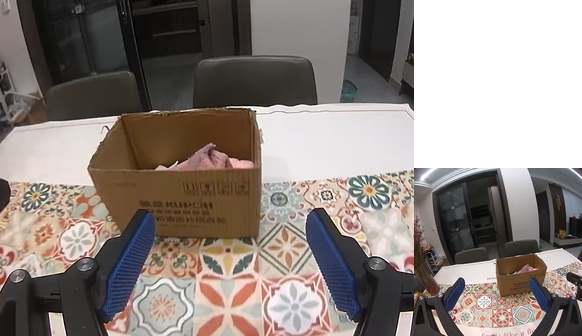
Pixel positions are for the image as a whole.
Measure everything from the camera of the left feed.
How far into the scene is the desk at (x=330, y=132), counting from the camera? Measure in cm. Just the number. 57.4
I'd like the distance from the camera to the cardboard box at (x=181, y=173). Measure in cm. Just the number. 30.6
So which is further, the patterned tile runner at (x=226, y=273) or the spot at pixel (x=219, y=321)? patterned tile runner at (x=226, y=273)
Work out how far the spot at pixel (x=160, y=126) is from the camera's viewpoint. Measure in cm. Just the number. 43.8
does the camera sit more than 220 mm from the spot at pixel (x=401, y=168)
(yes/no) Yes.
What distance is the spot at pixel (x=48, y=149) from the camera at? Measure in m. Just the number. 0.666
